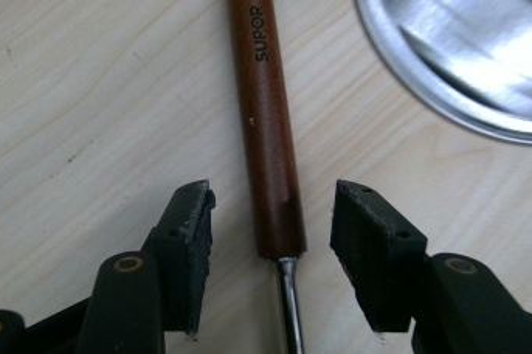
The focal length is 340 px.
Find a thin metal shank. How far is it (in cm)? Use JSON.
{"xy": [290, 311], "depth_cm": 11.5}
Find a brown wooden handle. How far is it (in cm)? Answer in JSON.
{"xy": [267, 131], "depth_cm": 12.2}
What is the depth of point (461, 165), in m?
0.133
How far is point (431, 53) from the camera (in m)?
0.136
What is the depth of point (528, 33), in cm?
13.9
